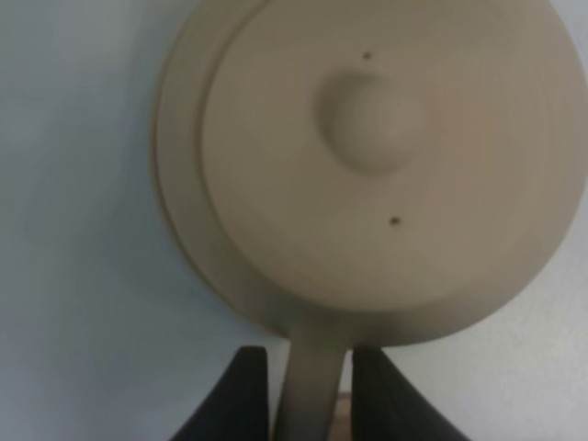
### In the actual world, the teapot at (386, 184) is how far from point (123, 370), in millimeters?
98mm

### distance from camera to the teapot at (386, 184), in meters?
0.140m

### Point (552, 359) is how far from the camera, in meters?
0.164m

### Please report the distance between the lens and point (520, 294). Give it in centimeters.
16.3cm

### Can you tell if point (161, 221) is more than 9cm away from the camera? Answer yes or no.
Yes

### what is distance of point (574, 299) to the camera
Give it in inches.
6.4in

